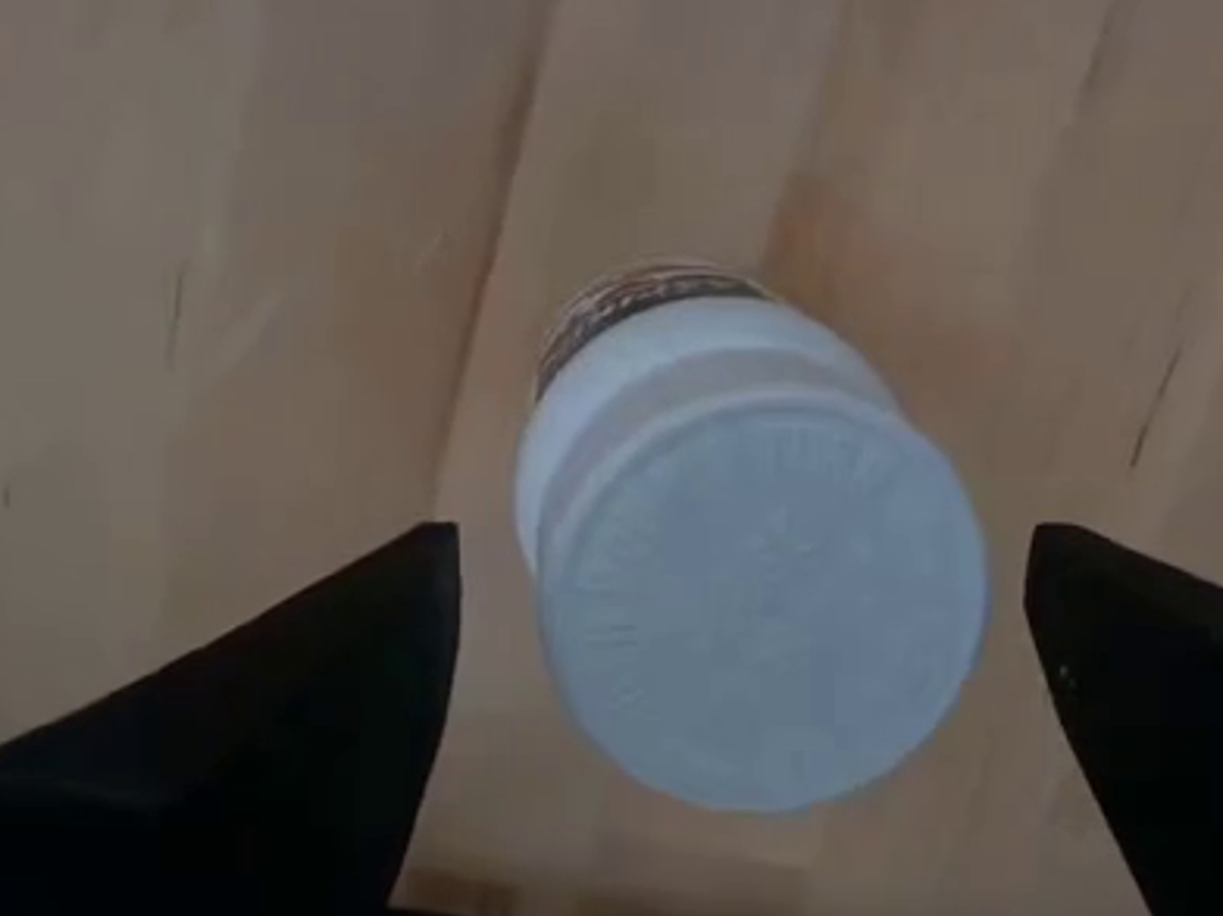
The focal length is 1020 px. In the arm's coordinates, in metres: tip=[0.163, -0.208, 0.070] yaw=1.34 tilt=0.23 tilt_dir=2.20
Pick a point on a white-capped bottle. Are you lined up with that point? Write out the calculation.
White-capped bottle: at (745, 570)
Going straight down, the gripper lands at: (760, 574)
Gap right in the image ≈ -0.005 m
Gap up in the image ≈ 0.006 m
Image right, in the arm's axes = (cos(yaw), sin(yaw)) = (cos(1.34), sin(1.34)) = (0.229, 0.973)
Image up, in the arm's axes = (-sin(yaw), cos(yaw)) = (-0.973, 0.229)
Move = gap right × image right + gap up × image up = -0.005 × (0.229, 0.973) + 0.006 × (-0.973, 0.229) = (-0.007, -0.003) m
Target = tip + move = (0.163, -0.208) + (-0.007, -0.003) = (0.156, -0.211) m
Length of the move = √((-0.007)² + (-0.003)²) = 0.008 m
Lined up (within 0.02 m)? 0.008 < 0.02, so yes
